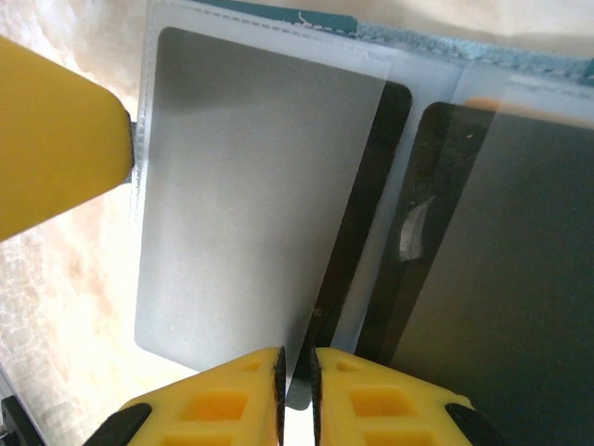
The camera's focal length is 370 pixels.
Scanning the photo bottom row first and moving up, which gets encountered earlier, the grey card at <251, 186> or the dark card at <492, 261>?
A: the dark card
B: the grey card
A: the dark card
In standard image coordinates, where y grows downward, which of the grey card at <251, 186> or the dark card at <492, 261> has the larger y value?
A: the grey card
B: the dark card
B: the dark card
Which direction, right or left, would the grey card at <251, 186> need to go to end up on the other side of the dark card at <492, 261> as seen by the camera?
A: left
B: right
B: right
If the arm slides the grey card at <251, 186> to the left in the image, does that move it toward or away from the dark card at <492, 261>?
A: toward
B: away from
B: away from
